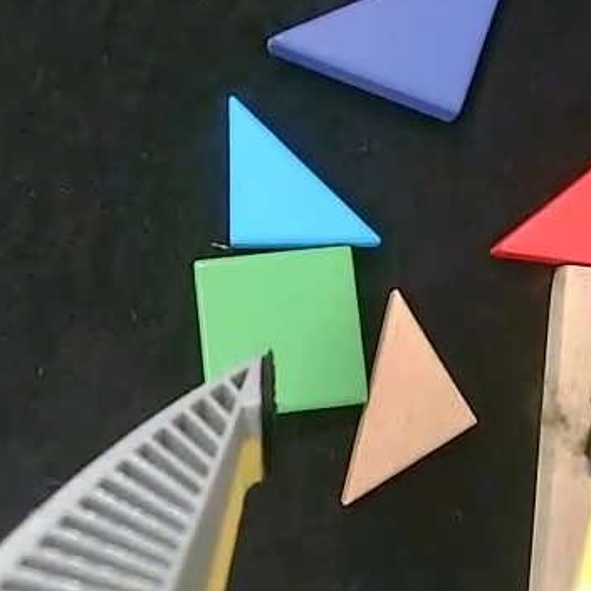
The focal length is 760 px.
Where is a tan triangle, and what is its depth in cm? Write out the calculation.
Position in the image: (405, 400)
Opposite edges: (369, 397), (476, 422)
Size in pixels = √((476 − 369)² + (422 − 397)²) = 110 px
Physical size ≈ 2.4 cm
Depth = focal length × physical size / size in pixels = 760 × 2.4 / 110 = 16.6 cm
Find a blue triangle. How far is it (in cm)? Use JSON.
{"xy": [279, 190], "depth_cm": 17.1}
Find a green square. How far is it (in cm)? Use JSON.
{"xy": [279, 328], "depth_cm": 16.6}
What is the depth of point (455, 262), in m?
0.18
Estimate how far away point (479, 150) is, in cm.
18.5
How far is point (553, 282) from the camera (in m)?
0.18
